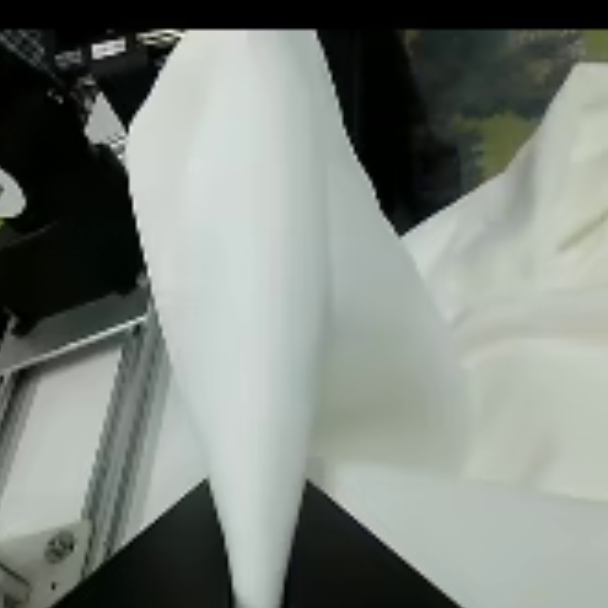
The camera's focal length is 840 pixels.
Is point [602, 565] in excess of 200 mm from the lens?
yes

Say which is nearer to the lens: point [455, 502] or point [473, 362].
point [455, 502]

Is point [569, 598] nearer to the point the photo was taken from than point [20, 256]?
yes

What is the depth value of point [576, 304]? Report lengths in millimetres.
422 mm

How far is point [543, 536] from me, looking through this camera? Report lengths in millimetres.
348 mm

